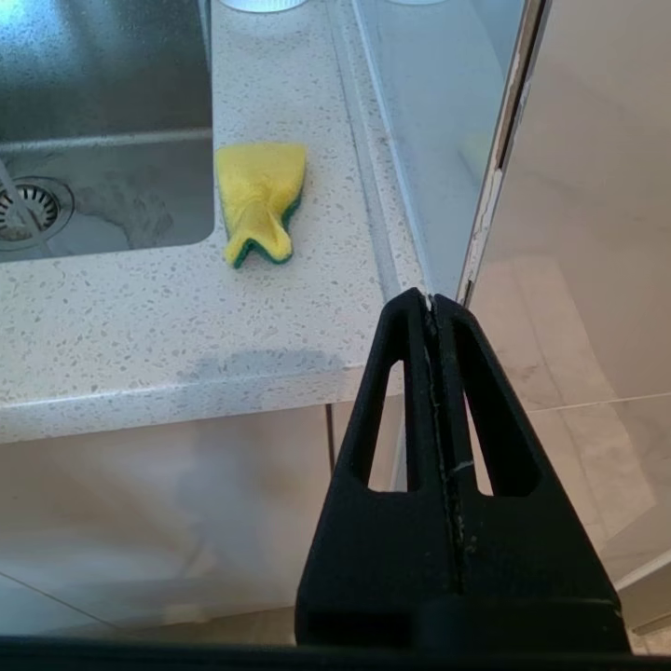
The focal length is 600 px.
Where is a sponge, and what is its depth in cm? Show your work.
Position in the image: (262, 166)
Edge pixels: (222, 205), (297, 205)
Apparent size = 297 − 222 = 75 px
True size ≈ 4.7 cm
Depth = focal length × true size / apparent size = 600 × 4.7 / 75 = 37.6 cm
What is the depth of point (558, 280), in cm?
24.7
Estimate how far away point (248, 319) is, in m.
0.344
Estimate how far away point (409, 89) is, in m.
0.307
